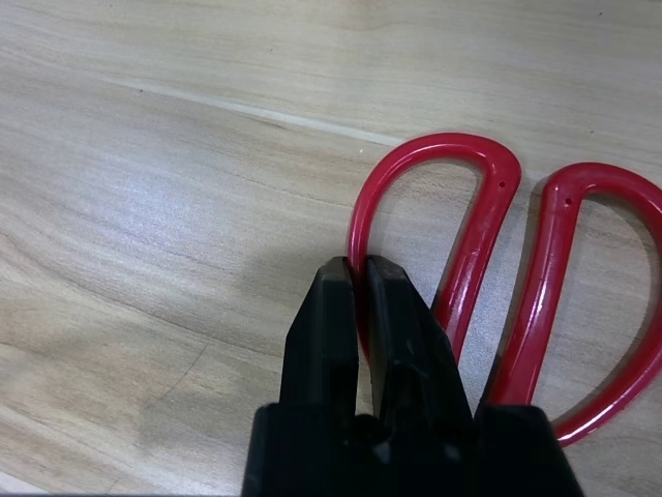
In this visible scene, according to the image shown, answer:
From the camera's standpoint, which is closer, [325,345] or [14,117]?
[325,345]

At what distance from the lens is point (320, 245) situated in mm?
128

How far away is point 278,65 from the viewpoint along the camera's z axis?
0.140 meters

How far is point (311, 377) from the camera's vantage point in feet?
0.239

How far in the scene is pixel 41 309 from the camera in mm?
138

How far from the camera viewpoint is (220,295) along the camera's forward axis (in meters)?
0.130

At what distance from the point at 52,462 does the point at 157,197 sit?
9.0cm

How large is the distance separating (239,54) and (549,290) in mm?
125

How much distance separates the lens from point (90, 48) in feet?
0.501

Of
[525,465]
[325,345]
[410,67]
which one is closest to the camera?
[525,465]

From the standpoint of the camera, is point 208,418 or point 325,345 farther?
point 208,418

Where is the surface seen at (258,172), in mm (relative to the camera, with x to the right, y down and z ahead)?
(-24, -25, 135)

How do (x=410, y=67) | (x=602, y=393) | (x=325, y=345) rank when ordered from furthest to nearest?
(x=410, y=67) → (x=602, y=393) → (x=325, y=345)

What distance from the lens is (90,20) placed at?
0.507ft

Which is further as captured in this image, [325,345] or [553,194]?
[553,194]

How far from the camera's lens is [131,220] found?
0.455ft

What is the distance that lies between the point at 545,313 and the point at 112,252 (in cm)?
13.5

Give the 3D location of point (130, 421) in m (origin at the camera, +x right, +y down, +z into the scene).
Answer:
(-0.063, 0.054, 0.127)

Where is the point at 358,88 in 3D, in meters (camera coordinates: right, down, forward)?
(0.009, -0.053, 0.134)

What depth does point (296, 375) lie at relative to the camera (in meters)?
0.077

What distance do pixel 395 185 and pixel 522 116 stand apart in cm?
4.4

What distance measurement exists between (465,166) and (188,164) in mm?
91

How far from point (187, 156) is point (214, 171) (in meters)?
0.012
